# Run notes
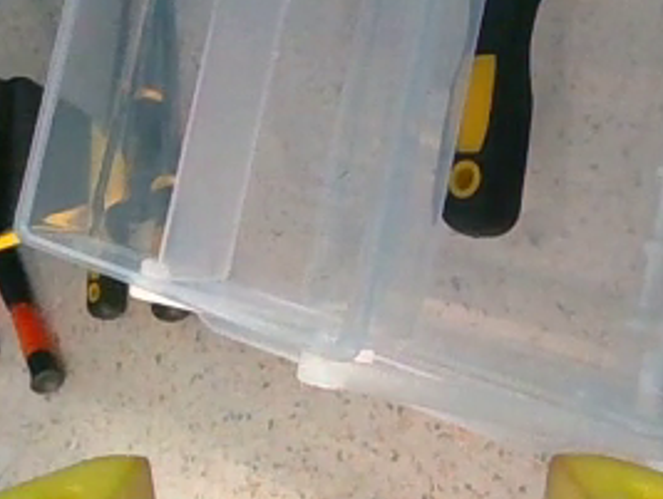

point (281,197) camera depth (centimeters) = 37
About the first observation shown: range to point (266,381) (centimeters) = 37
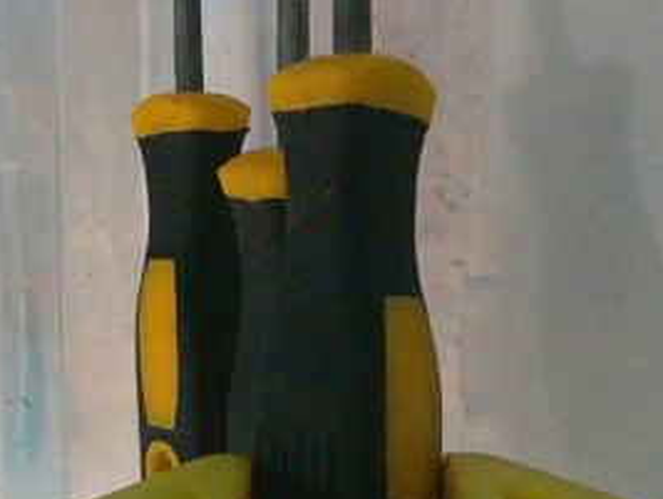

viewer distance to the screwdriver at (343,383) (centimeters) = 9
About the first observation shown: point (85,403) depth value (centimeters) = 45
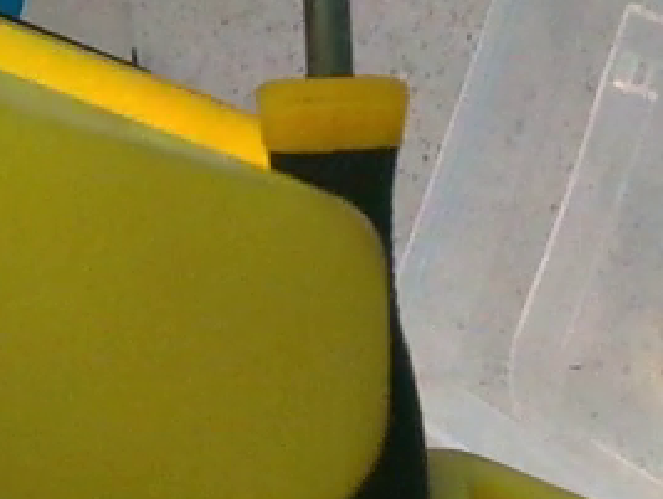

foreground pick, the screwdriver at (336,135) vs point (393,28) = screwdriver at (336,135)
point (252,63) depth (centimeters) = 42
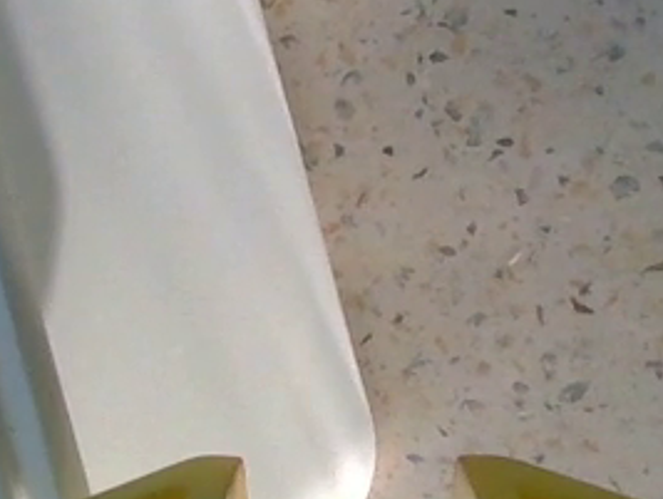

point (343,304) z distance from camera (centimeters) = 16
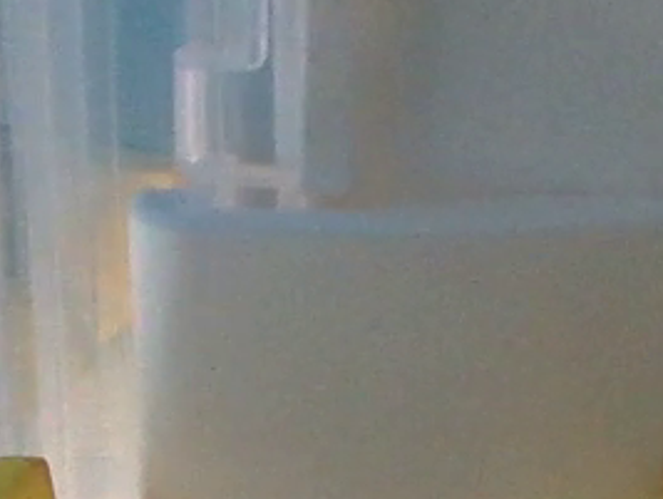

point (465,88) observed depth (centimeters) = 8
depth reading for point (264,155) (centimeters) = 9
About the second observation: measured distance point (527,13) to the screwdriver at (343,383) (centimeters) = 12
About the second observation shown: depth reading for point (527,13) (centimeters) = 19
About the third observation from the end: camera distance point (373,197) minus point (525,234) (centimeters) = -24
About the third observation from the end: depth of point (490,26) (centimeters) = 33
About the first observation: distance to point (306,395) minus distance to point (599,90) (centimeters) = 7
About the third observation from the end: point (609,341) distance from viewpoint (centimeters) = 29
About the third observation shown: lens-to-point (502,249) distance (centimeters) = 32
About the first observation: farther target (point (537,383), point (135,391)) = point (135,391)
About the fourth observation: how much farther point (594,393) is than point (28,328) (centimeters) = 4
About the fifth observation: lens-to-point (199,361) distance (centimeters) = 8
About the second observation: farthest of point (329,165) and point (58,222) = point (58,222)
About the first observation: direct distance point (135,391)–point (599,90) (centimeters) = 24
